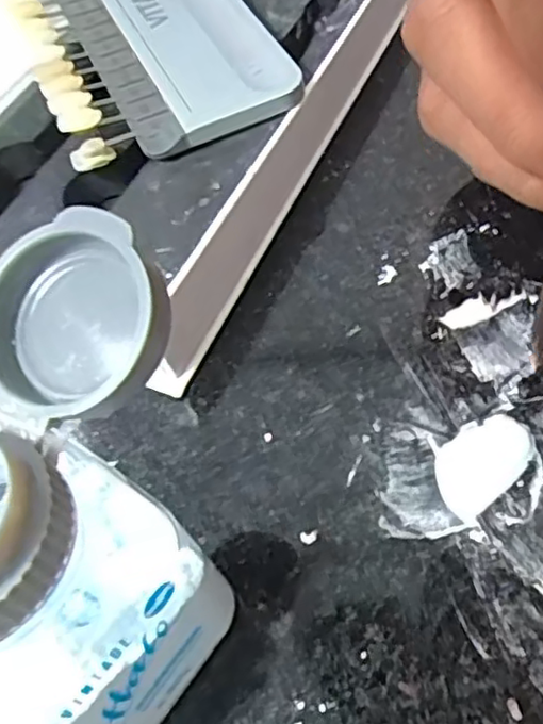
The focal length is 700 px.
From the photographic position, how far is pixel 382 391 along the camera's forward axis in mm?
170

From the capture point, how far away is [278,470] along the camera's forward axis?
164mm

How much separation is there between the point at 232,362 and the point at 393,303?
0.147 feet

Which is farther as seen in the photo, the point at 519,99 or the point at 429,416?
the point at 429,416

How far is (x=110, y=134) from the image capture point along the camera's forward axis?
0.633 feet

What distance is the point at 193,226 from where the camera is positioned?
0.179m

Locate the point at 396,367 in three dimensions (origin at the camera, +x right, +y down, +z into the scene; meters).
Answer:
(0.031, 0.001, 0.172)

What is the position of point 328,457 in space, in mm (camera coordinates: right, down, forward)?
(14, 22, 163)

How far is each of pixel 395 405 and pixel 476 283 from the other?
0.140ft

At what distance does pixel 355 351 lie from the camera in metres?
0.178

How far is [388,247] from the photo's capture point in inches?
7.62

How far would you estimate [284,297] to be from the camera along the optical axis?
0.190 metres

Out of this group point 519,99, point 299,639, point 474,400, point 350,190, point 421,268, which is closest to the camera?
point 519,99

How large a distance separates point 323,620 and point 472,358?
0.071 meters

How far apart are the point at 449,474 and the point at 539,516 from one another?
0.021 meters

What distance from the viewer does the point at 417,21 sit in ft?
0.423

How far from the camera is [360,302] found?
18.5 cm

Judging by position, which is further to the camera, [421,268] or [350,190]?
[350,190]

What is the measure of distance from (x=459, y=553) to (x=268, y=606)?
0.041 metres

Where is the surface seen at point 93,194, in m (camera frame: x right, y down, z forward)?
(-0.050, -0.048, 0.204)

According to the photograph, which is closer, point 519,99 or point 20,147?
point 519,99

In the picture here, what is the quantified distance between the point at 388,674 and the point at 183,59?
17.0cm

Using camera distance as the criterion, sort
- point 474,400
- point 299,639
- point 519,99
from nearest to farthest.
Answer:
point 519,99 → point 299,639 → point 474,400
